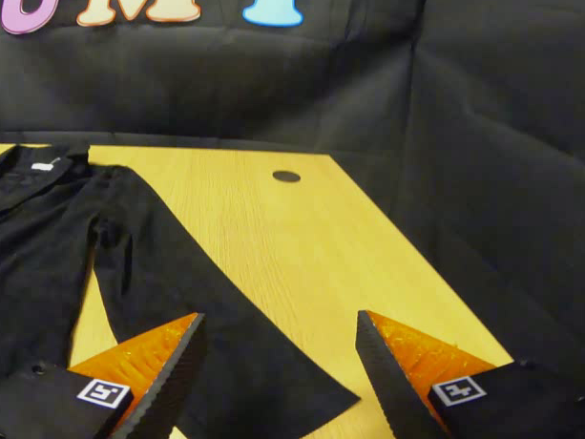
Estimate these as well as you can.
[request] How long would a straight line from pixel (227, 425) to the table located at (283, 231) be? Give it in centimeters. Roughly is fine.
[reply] 27 centimeters
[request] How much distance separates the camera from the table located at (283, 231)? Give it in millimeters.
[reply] 392 millimeters
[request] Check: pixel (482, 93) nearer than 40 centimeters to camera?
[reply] nope
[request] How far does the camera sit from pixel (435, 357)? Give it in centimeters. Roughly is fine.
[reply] 10 centimeters
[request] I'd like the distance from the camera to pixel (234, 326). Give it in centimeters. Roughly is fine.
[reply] 24 centimeters
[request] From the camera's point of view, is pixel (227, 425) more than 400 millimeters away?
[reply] nope
